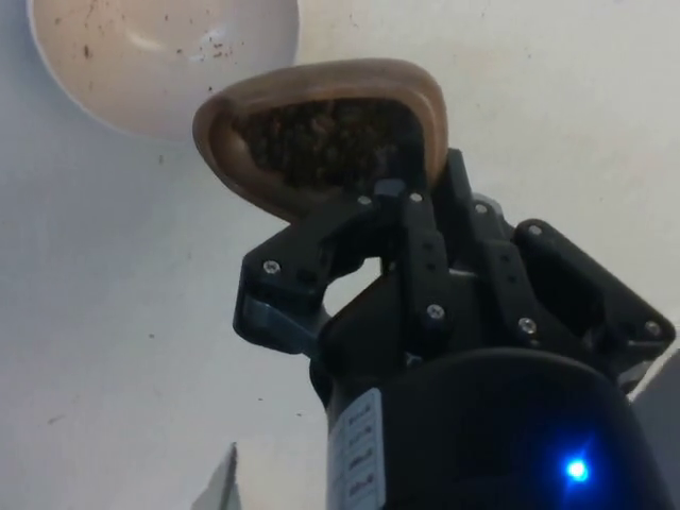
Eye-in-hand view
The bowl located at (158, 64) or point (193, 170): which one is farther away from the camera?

I think point (193, 170).

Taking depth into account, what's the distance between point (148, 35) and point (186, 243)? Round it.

14 centimeters

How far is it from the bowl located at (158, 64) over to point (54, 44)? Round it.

Estimated: 6 centimeters.

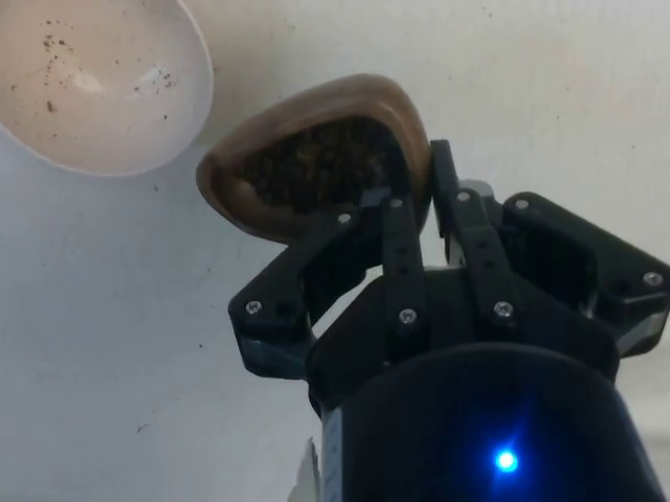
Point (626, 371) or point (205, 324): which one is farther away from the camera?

I think point (626, 371).

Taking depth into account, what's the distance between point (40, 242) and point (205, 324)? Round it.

13 centimeters

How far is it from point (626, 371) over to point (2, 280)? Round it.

Estimated: 53 centimeters.

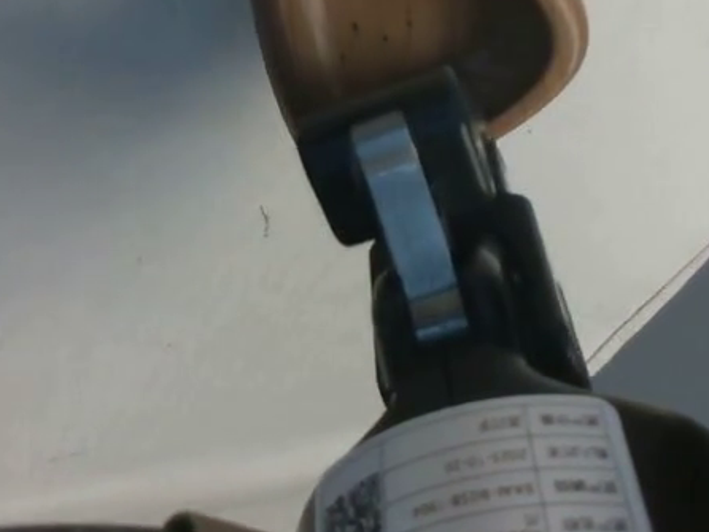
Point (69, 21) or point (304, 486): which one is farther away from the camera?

I think point (304, 486).

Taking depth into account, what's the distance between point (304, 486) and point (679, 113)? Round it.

26 centimeters

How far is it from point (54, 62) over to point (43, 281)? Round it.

Estimated: 9 centimeters.

